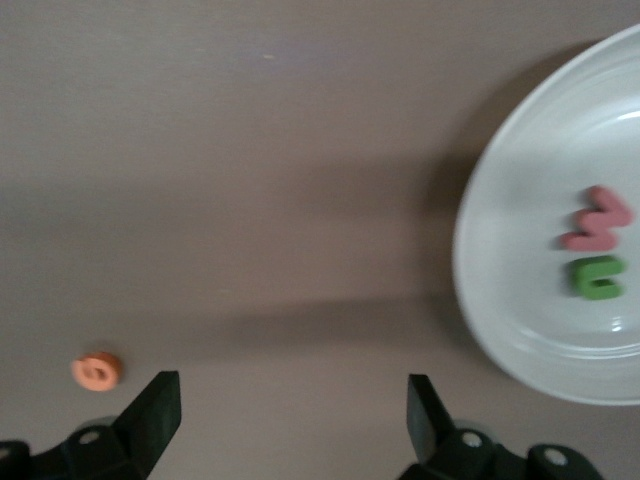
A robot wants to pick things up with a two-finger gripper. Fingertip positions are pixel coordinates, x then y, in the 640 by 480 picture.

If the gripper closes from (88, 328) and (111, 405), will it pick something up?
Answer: Yes

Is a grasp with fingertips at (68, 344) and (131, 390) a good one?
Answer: Yes

